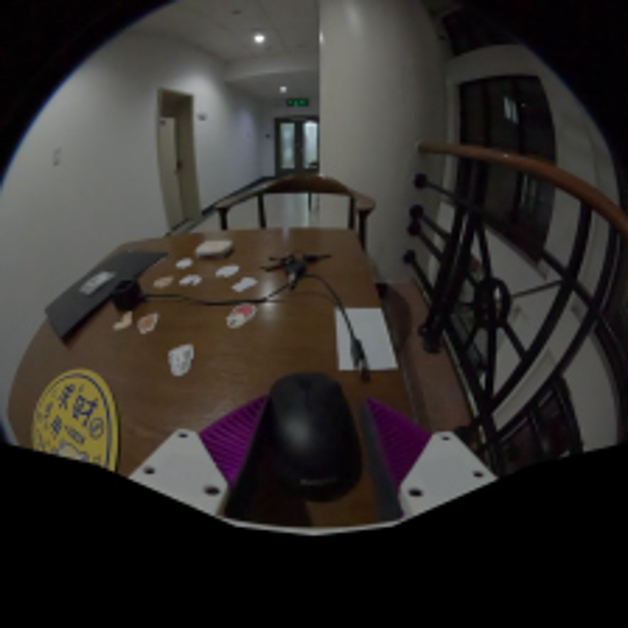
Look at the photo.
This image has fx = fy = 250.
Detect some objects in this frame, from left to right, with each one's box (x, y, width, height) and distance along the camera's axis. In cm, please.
1. small paper sticker: [137, 314, 23, 20]; 28.3 cm
2. small paper sticker: [168, 345, 25, 31]; 24.1 cm
3. wooden chair: [216, 174, 160, 73]; 81.6 cm
4. small paper sticker: [227, 303, 31, 25]; 30.1 cm
5. small paper sticker: [233, 278, 25, 14]; 36.1 cm
6. black cable: [303, 275, 67, 106]; 23.5 cm
7. white paper sheet: [336, 308, 62, 62]; 28.6 cm

